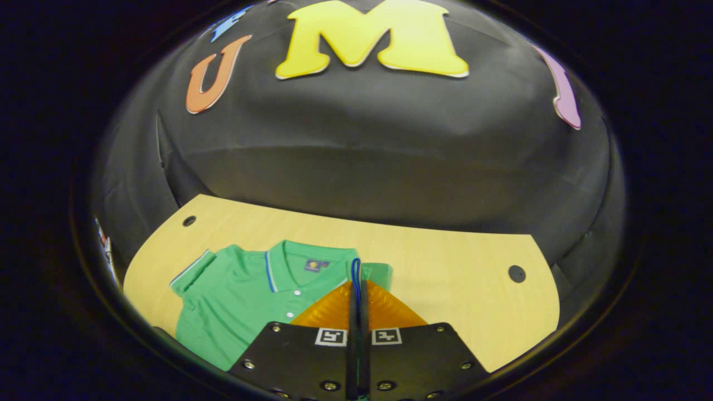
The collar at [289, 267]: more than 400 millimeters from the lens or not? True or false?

False.

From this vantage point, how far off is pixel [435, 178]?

Roughly 297 millimeters.

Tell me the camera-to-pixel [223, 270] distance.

Roughly 235 millimeters.

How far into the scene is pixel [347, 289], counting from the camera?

Roughly 120 millimeters.

